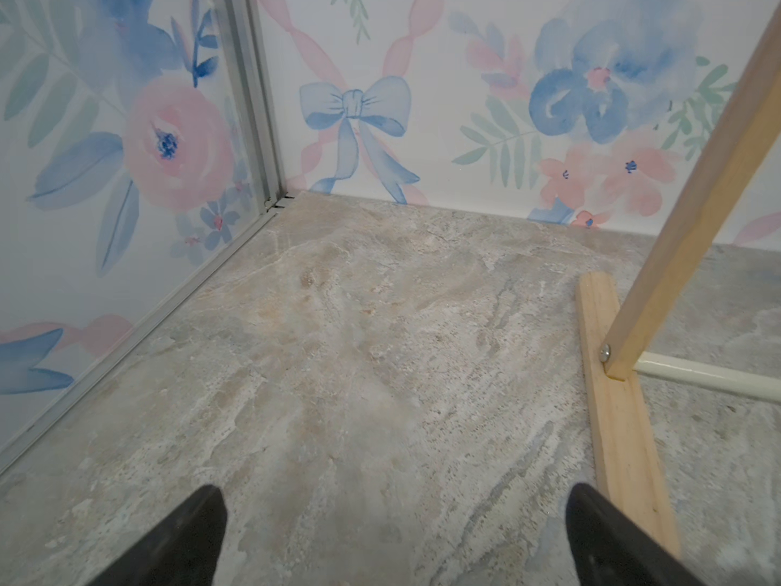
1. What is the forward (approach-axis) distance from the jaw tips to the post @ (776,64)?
0.099 m.
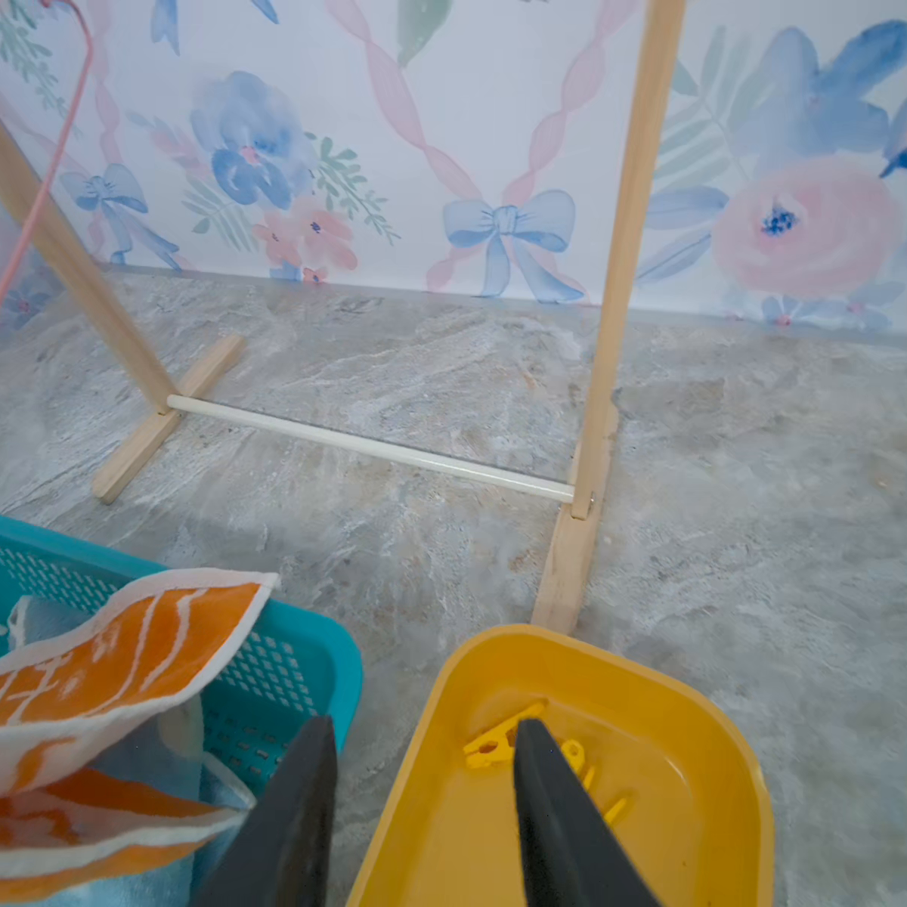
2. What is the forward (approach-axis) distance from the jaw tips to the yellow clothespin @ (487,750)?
0.139 m.
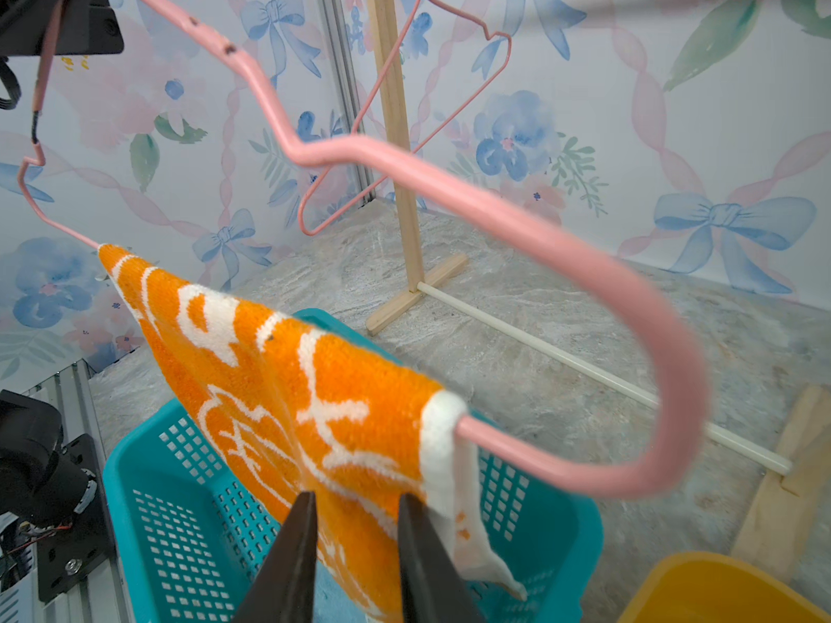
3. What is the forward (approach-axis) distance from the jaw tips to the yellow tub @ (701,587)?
0.074 m.
